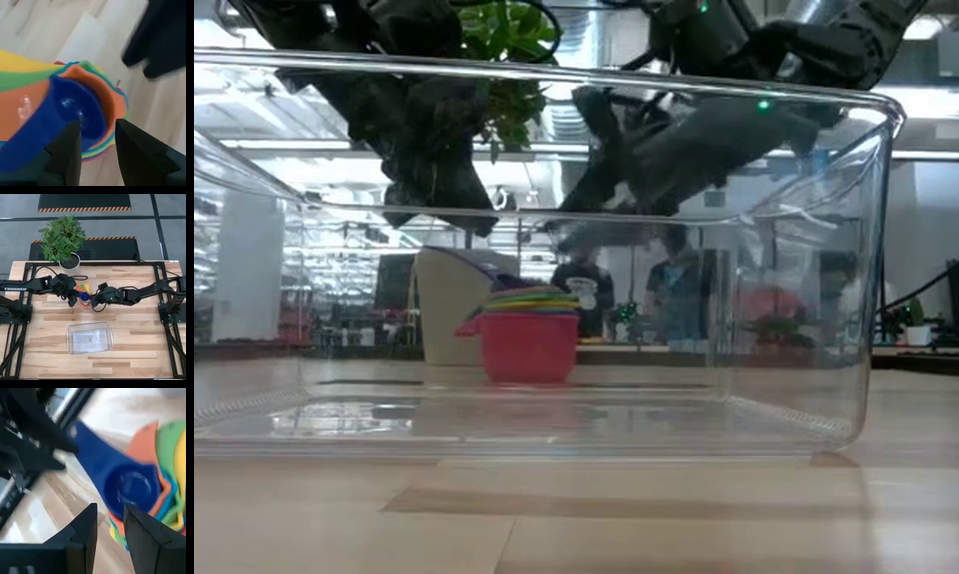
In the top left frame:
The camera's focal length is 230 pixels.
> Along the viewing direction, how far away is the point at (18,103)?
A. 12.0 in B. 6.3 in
B.
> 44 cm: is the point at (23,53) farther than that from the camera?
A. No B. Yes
A.
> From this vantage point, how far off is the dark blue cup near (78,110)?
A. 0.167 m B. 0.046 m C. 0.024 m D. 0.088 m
A.
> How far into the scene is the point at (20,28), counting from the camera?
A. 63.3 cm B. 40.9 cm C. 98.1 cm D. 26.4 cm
D.
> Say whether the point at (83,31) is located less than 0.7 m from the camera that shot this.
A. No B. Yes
B.
